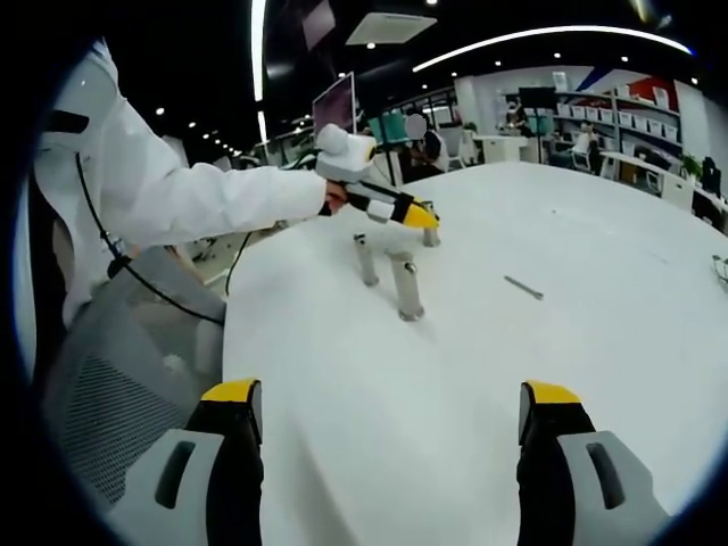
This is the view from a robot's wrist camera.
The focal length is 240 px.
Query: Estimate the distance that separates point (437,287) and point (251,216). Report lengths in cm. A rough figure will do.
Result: Approximately 24 cm.
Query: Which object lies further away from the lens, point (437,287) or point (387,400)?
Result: I'd go with point (437,287).
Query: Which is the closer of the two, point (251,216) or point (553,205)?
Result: Point (251,216), I think.
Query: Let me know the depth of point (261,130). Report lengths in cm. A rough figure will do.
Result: 406 cm or so.
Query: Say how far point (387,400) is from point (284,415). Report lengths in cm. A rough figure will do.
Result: I'd say 9 cm.
